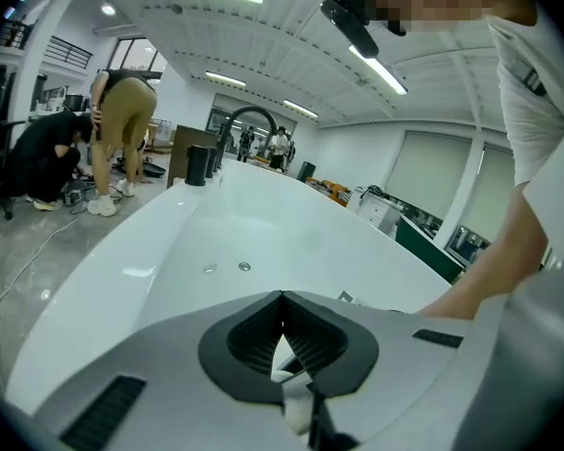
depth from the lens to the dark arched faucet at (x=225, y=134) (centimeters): 50.9
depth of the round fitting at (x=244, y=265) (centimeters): 78.0
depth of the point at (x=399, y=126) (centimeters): 247.8
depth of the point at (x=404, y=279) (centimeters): 41.6
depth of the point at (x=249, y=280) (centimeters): 70.5
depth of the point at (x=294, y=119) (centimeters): 474.1
